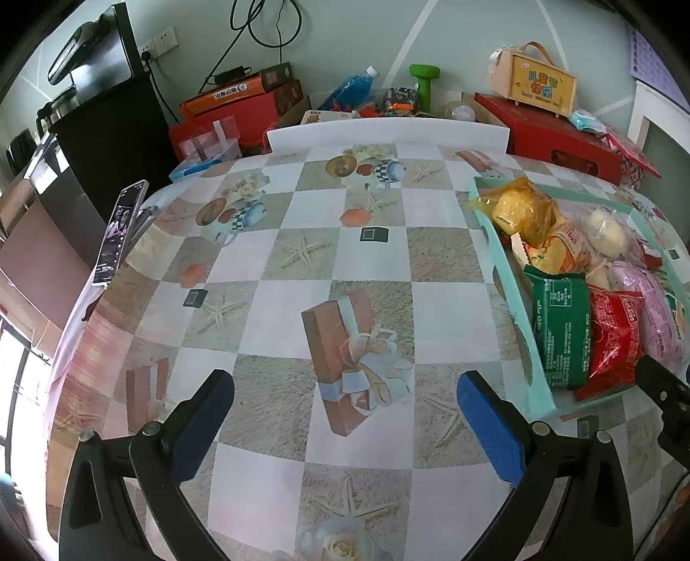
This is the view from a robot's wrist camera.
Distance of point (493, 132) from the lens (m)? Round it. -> 0.31 m
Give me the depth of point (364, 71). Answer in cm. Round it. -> 49 cm
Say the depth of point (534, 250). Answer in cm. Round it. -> 15 cm
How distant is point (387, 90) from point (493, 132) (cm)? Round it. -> 30 cm
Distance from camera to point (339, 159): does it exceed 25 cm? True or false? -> true
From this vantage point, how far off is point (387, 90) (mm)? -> 475 mm
